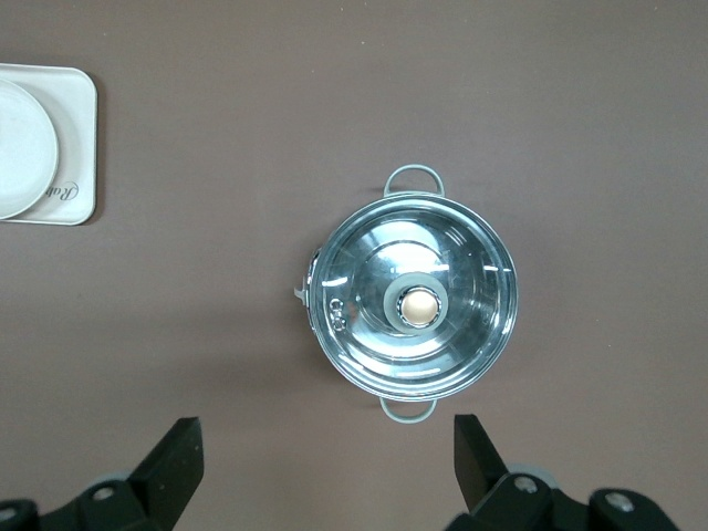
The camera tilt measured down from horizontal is 87 deg.
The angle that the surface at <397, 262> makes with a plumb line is 84 deg.
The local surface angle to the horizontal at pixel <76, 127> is 2 deg.
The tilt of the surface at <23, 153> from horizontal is 0 deg.
